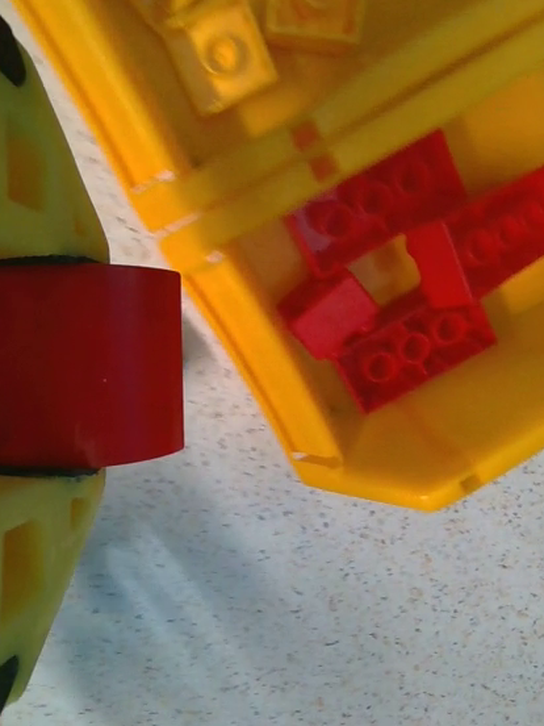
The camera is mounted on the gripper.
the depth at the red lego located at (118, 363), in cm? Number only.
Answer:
8.1
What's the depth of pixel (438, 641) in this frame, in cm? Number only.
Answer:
29.9
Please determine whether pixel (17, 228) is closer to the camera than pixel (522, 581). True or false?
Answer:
true
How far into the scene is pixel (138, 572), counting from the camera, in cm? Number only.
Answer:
26.4
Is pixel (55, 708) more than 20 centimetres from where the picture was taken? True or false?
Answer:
true
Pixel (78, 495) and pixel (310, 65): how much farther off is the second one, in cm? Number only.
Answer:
11.6
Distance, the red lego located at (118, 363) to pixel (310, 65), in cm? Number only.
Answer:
16.6
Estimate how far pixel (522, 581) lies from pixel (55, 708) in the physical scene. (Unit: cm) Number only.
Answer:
27.5
